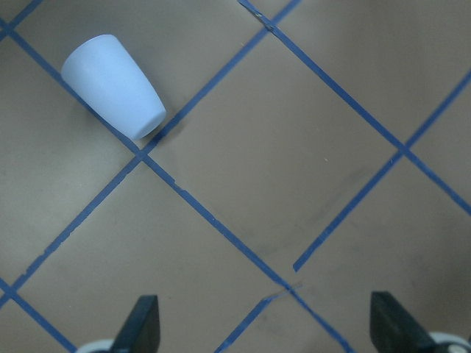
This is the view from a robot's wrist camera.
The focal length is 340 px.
The left-right offset of the cup at (98, 70) with respect to the end effector is 16.1 cm left.
In the gripper's forward direction, the gap from the tips to the cup at (98, 70) measures 21.8 cm.
To bring the jaws onto the cup at (98, 70) vertically in the wrist view, the gripper should travel 15.0 cm up.
